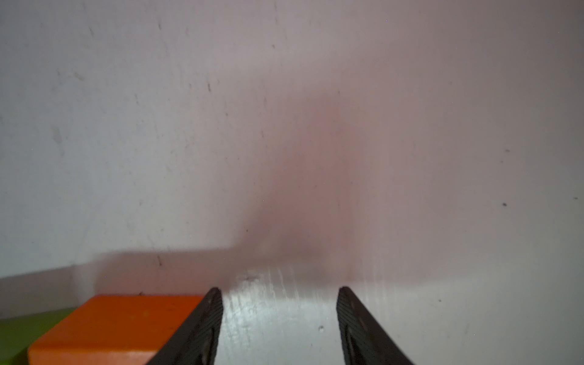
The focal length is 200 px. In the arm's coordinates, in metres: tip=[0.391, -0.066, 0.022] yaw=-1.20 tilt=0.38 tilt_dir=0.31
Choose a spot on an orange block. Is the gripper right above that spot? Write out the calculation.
Orange block: pixel (117, 325)
Spot straight below the gripper: (283, 284)
Error right in the image ≈ -0.070 m
Error up in the image ≈ -0.005 m
Image right, in the arm's axes = (cos(yaw), sin(yaw)) = (cos(-1.20), sin(-1.20)) = (0.362, -0.932)
Image up, in the arm's axes = (-sin(yaw), cos(yaw)) = (0.932, 0.362)
Move = error right × image right + error up × image up = -0.070 × (0.362, -0.932) + (-0.005) × (0.932, 0.362) = (-0.030, 0.063) m
New position = tip + move = (0.391, -0.066) + (-0.030, 0.063) = (0.361, -0.003) m
Length of the move = √((-0.030)² + 0.063²) = 0.070 m
Lined up (within 0.02 m)? 0.070 ≥ 0.02, so no
